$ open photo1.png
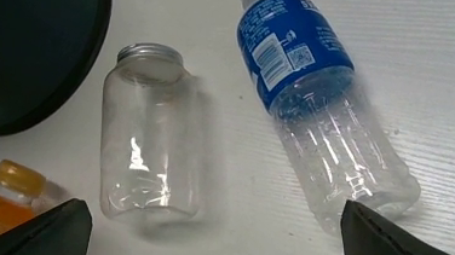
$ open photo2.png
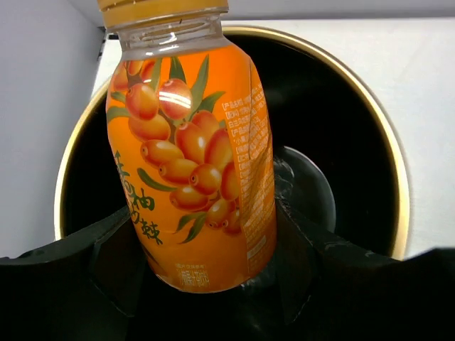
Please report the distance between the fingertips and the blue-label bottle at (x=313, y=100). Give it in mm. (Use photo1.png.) 166 mm
